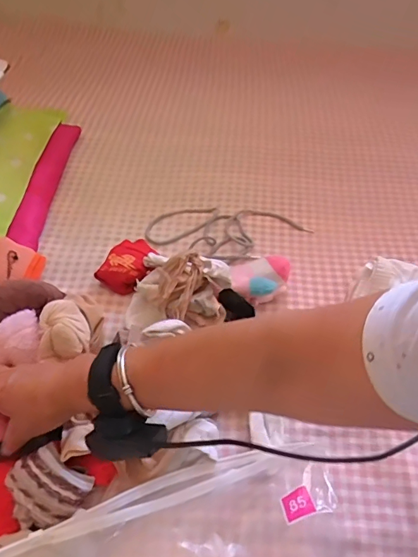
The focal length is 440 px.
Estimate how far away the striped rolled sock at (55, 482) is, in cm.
43.0
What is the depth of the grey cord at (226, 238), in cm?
72.7
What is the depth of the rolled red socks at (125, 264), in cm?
66.2
